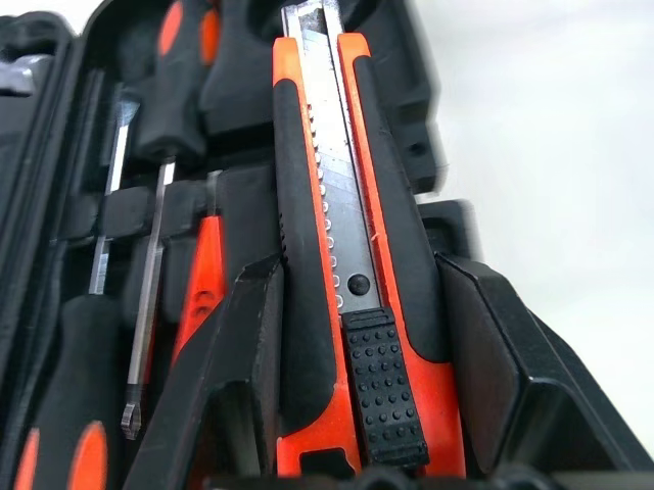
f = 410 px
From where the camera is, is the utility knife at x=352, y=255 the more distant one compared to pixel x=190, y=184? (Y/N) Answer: N
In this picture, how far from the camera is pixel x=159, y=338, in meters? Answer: 0.124 m
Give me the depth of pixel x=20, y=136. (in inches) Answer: 6.4 in
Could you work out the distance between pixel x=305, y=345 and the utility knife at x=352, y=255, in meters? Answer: 0.028 m
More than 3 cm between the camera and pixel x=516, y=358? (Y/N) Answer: Y
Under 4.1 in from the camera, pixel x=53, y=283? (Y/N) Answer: N
